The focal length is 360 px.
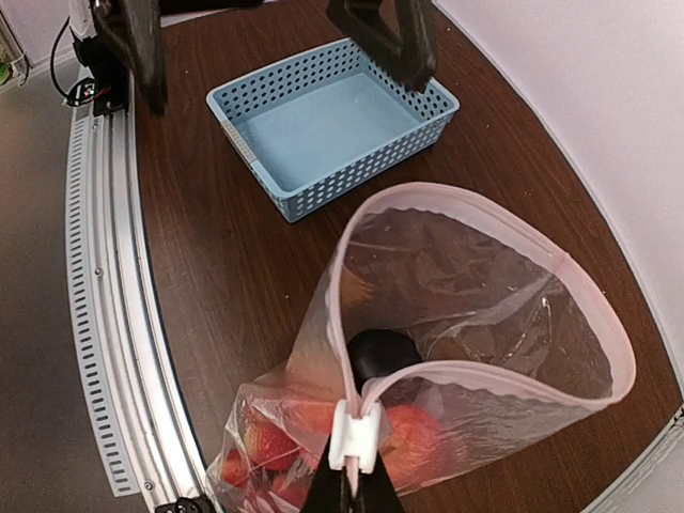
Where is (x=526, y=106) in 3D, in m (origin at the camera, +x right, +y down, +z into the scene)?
(0.352, -0.291, 0.613)

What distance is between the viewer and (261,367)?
38.6cm

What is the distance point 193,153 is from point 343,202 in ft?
0.77

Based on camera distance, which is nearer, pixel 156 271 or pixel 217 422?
pixel 217 422

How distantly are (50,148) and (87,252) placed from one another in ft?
0.83

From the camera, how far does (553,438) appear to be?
37.7 centimetres

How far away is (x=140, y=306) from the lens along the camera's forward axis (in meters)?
0.39

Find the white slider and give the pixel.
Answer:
[356, 433]

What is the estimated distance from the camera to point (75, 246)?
40.9cm

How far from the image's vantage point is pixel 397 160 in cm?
49.7

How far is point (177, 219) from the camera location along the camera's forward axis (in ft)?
1.46

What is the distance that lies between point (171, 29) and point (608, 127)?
87.7 cm

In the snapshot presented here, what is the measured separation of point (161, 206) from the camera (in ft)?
1.47

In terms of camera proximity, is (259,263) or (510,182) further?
(510,182)

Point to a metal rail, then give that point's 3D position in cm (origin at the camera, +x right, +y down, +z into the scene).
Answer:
[108, 267], at (-31.3, 1.8, 40.5)

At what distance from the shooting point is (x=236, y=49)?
1.936 ft

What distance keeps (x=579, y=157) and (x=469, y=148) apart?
23.9 centimetres

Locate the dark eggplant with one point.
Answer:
(382, 353)

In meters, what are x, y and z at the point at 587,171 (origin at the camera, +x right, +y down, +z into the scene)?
(0.445, -0.154, 0.559)

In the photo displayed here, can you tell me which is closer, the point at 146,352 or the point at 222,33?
the point at 146,352
